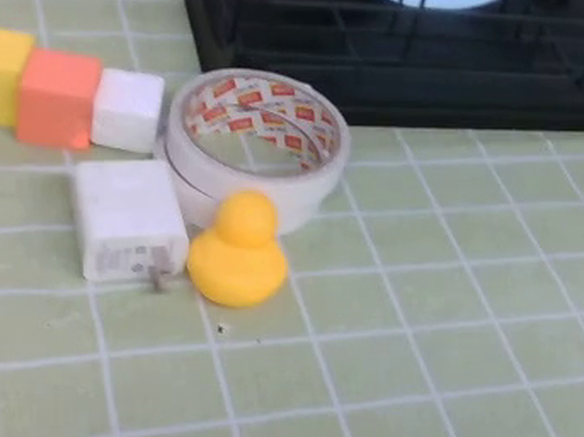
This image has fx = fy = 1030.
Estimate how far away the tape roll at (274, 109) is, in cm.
51.8
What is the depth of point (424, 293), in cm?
52.1
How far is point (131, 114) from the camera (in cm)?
52.4
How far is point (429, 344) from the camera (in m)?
0.50
